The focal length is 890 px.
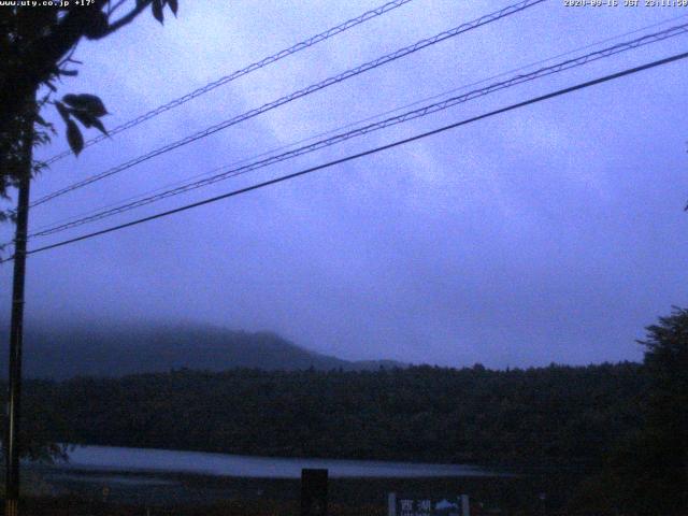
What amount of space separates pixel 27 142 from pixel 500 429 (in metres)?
35.6

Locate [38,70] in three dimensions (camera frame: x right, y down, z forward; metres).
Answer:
(-1.57, -0.96, 4.58)

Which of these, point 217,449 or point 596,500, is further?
point 217,449

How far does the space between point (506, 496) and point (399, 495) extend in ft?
46.0

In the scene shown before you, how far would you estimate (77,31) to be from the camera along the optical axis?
4.54 m

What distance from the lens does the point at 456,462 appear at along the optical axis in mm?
41344

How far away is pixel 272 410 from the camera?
50.1 metres

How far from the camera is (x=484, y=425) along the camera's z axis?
4291cm

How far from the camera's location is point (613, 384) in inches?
1588

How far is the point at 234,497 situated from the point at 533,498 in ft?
26.5

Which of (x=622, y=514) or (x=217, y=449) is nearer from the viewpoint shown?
(x=622, y=514)

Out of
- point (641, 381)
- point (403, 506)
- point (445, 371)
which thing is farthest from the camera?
point (445, 371)

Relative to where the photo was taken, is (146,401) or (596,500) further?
(146,401)

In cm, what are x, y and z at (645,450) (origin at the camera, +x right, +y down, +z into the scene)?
(686, 439, 2025)

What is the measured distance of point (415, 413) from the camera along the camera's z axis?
156 feet

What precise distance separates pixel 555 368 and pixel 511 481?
59.4 ft

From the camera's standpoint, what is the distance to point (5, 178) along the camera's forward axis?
9.66m

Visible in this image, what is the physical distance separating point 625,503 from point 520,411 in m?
21.7

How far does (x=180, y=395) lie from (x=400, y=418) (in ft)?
47.9

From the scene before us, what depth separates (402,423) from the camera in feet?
153

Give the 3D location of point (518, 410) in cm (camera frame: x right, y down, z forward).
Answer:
(822, 716, 4191)

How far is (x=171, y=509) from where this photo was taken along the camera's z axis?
20.8 metres

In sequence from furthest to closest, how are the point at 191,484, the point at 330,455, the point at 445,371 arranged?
the point at 445,371
the point at 330,455
the point at 191,484
